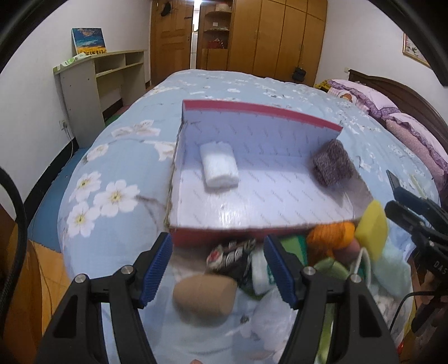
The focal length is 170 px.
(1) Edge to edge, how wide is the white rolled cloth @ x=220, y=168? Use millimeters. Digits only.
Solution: 47
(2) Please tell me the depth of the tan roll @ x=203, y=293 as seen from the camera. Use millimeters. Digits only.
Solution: 117
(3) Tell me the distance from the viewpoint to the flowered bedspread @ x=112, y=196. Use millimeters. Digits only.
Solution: 199
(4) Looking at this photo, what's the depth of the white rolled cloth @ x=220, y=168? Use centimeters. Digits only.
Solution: 22.3
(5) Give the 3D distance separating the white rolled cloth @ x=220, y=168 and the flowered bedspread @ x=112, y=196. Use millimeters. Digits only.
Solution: 150
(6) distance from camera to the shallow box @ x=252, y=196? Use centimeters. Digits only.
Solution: 22.4
